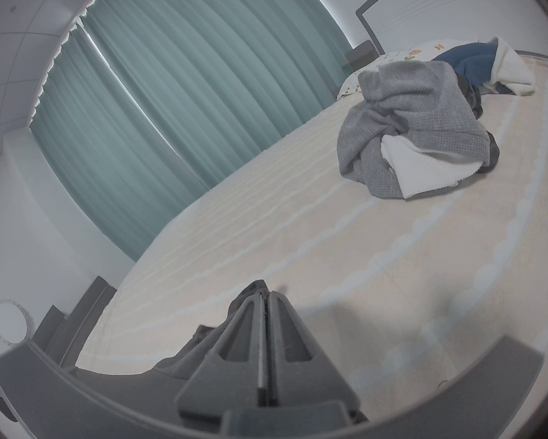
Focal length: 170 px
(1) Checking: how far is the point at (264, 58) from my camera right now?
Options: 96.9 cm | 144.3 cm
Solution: 96.9 cm
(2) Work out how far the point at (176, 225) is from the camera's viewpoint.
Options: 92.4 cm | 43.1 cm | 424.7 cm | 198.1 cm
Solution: 92.4 cm
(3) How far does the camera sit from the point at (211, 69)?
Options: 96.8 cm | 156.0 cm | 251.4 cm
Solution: 96.8 cm
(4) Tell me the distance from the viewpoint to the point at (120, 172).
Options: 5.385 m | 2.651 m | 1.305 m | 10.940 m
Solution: 1.305 m
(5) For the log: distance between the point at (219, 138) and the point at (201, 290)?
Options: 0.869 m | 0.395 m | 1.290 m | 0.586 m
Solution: 1.290 m
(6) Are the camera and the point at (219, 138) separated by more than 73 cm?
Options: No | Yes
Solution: Yes
